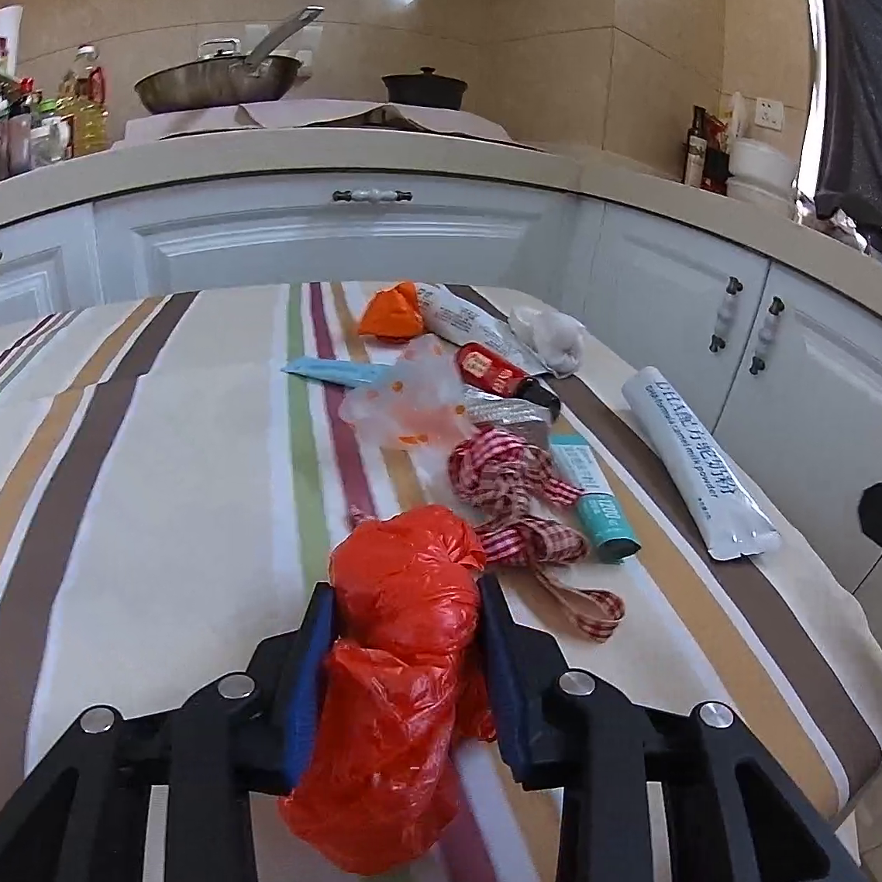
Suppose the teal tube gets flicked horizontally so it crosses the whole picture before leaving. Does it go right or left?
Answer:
left
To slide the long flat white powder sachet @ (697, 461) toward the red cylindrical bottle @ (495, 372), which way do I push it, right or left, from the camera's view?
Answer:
left
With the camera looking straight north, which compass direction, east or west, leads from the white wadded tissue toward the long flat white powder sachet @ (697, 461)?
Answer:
east
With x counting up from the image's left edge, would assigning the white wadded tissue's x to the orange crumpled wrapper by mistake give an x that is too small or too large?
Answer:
too large
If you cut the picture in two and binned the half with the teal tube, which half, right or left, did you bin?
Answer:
right
